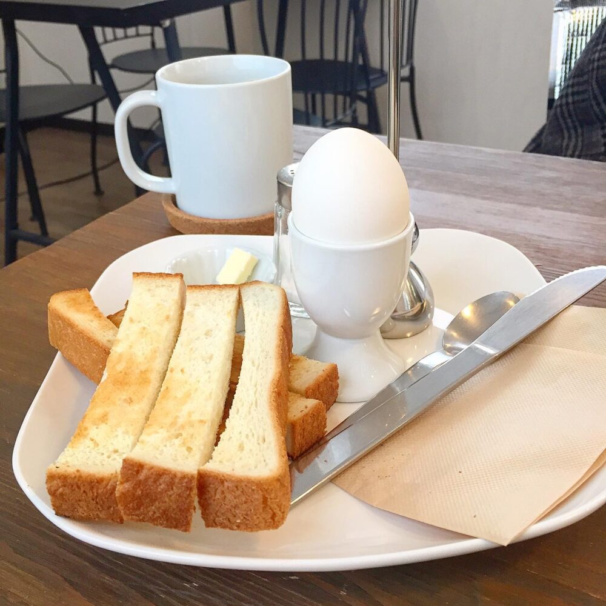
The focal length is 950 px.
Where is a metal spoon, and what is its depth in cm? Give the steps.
Location: (449, 345)
Edges: (322, 440), (511, 293)
Size in the image = sqrt((511 - 322)^2 + (440 - 293)^2) = 239 px
Real size ≈ 10.6 cm
Distance from the camera = focal length * real size / size in the image = 950 * 10.6 / 239 = 42.1 cm
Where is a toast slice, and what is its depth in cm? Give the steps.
Location: (299, 381)
Edges: (56, 330), (330, 405)
Size in the image = sqrt((330 - 56)^2 + (405 - 330)^2) = 284 px
Real size ≈ 11.5 cm
Distance from the camera = focal length * real size / size in the image = 950 * 11.5 / 284 = 38.5 cm
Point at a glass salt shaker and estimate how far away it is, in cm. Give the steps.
Location: (284, 239)
Edges: (282, 169), (291, 314)
Size in the image = sqrt((291 - 282)^2 + (314 - 169)^2) = 145 px
Real size ≈ 7.1 cm
Distance from the camera = focal length * real size / size in the image = 950 * 7.1 / 145 = 46.5 cm
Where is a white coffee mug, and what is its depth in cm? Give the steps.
Location: (218, 133)
Edges: (177, 205), (262, 57)
Size in the image = sqrt((262 - 177)^2 + (205 - 57)^2) = 171 px
Real size ≈ 9.3 cm
Distance from the camera = focal length * real size / size in the image = 950 * 9.3 / 171 = 51.7 cm
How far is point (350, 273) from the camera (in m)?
0.372
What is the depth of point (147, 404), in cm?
36.4
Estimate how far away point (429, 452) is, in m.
0.357
